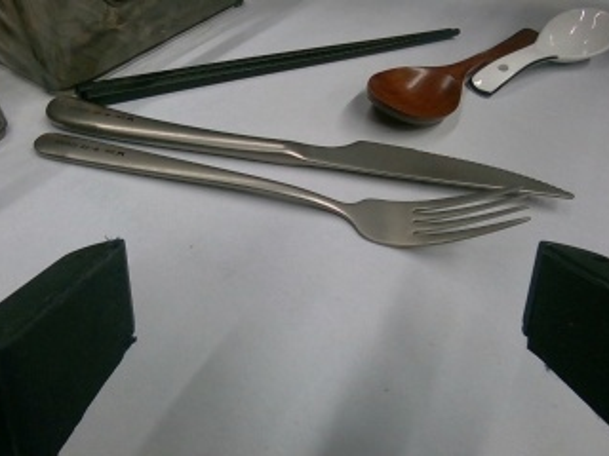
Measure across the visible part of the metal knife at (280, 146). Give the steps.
Real size ≈ 22.3 cm
Edges: (49, 112), (553, 187)
Size in the image = √((553 - 49)² + (187 - 112)²) = 510 px
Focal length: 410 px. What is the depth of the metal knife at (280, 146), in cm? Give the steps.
Depth = focal length × real size / size in the image = 410 × 22.3 / 510 = 17.9 cm
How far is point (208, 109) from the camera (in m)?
0.199
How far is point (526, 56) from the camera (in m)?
0.249
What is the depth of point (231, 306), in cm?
13.7
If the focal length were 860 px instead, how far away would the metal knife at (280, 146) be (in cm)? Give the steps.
Depth = focal length × real size / size in the image = 860 × 22.3 / 510 = 37.6 cm
